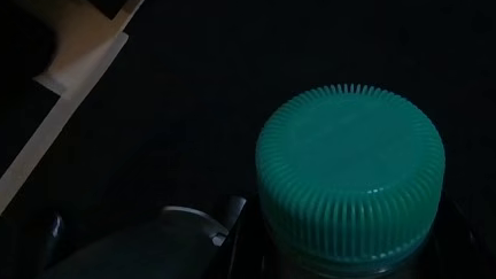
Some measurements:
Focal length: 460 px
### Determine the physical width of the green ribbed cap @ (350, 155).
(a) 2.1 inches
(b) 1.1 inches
b

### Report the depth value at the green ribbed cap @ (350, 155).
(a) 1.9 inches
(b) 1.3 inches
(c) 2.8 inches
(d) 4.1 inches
c

